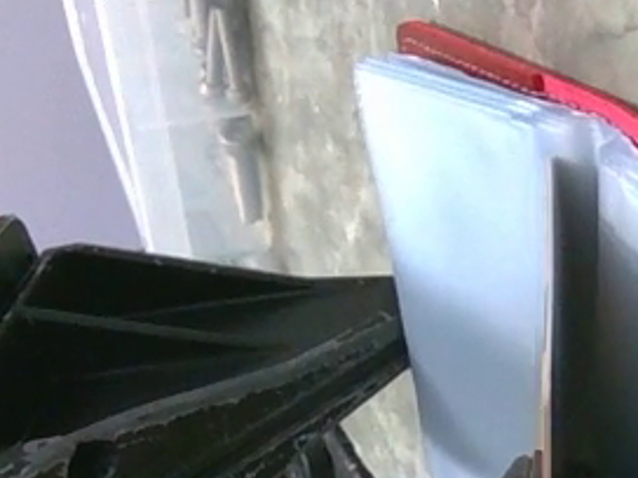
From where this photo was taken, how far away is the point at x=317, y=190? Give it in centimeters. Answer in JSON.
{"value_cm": 33.0}
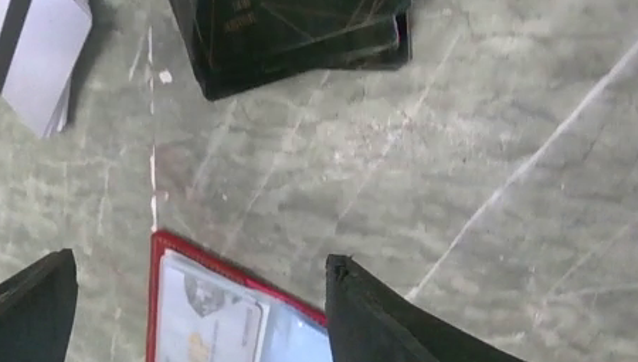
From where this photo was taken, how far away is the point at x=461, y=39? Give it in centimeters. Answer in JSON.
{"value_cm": 20.8}
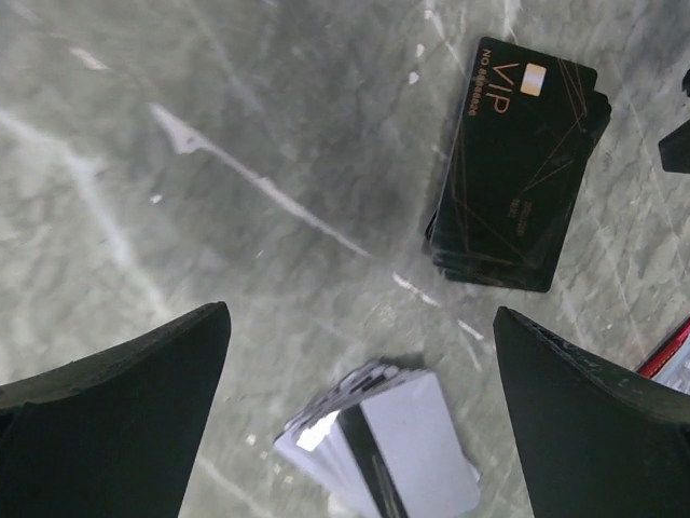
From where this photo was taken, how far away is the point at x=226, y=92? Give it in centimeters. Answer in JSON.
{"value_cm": 17.7}
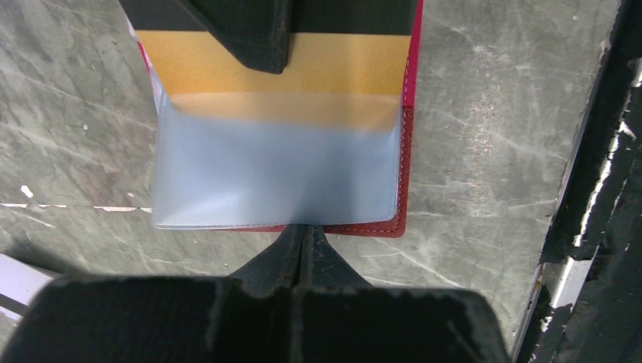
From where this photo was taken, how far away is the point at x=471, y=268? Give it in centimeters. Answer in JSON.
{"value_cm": 15.3}
